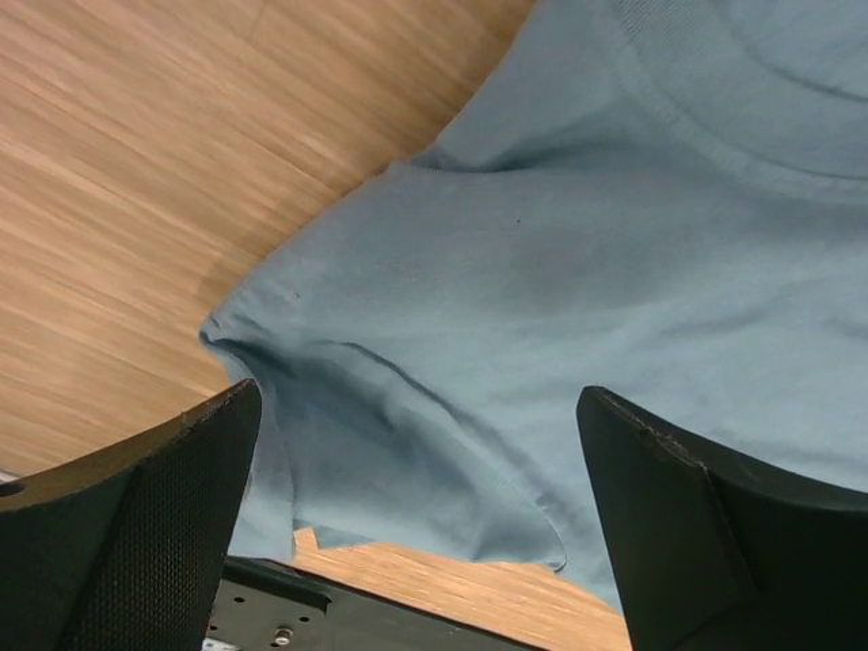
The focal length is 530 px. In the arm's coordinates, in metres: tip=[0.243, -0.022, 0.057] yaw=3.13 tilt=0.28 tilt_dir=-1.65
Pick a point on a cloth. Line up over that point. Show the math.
Cloth: pixel (638, 217)
Spot straight below the gripper: (422, 325)
Error right in the picture: about 0.069 m
Error up in the picture: about 0.035 m
Picture right, in the arm's axes = (cos(yaw), sin(yaw)) = (cos(3.13), sin(3.13)) = (-1.000, 0.012)
Picture up, in the arm's axes = (-sin(yaw), cos(yaw)) = (-0.012, -1.000)
Move = error right * picture right + error up * picture up = 0.069 * (-1.000, 0.012) + 0.035 * (-0.012, -1.000) = (-0.069, -0.034) m
Target = tip + move = (0.243, -0.022) + (-0.069, -0.034) = (0.174, -0.056) m
Length of the move = sqrt((-0.069)^2 + (-0.034)^2) = 0.077 m
Lined up before moving (within 0.02 m)? 0.077 >= 0.02, so no
